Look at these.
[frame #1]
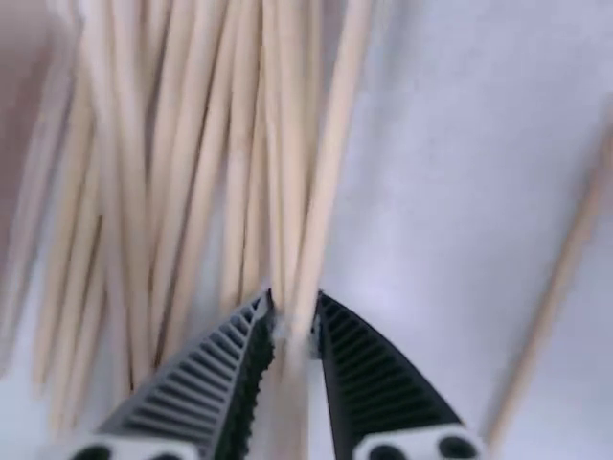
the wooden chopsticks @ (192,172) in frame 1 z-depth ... 12.0 cm
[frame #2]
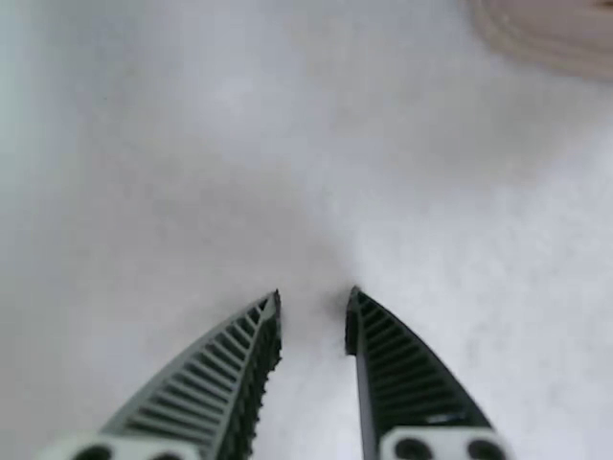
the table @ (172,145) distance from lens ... 12.8 cm
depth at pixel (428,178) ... 12.0 cm
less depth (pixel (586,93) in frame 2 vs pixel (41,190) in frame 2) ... pixel (586,93) in frame 2
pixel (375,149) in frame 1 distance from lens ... 11.8 cm
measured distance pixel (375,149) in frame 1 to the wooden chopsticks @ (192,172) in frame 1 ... 5.1 cm
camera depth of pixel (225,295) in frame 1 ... 13.2 cm
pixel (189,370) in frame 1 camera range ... 9.6 cm
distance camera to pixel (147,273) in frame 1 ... 13.5 cm
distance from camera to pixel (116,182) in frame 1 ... 11.7 cm
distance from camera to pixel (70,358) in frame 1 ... 14.9 cm
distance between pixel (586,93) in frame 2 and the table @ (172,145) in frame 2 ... 11.3 cm
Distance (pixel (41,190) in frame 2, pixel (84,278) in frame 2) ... 3.0 cm
